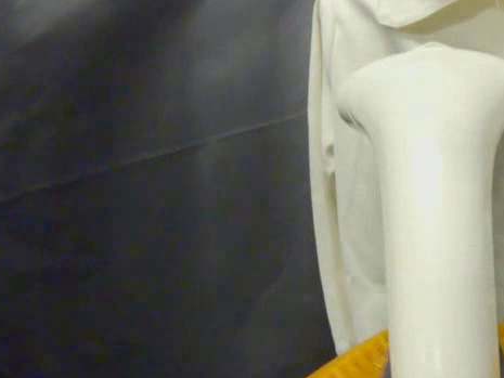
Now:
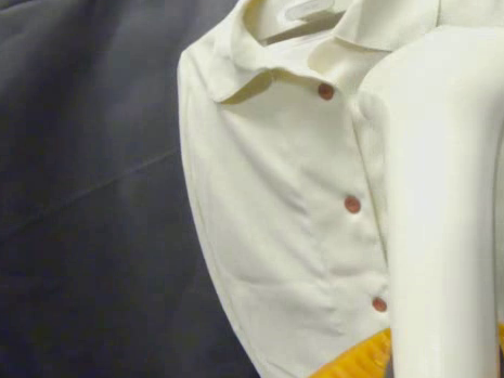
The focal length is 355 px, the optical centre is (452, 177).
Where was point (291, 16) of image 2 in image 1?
out of view
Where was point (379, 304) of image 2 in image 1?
out of view
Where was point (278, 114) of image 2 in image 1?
[492, 45]
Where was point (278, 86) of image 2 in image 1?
[492, 14]
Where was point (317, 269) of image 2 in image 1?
out of view
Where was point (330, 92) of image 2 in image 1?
out of view
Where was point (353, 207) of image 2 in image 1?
out of view
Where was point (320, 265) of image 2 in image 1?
out of view
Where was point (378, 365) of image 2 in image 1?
on the gripper
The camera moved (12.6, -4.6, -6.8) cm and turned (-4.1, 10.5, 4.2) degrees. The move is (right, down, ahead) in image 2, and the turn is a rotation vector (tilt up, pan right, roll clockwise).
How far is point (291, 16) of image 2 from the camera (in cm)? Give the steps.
In image 1: out of view, so can't triangulate
Estimated depth ≈ 26.3 cm
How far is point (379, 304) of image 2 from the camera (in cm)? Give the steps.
In image 1: out of view, so can't triangulate
Estimated depth ≈ 27.7 cm
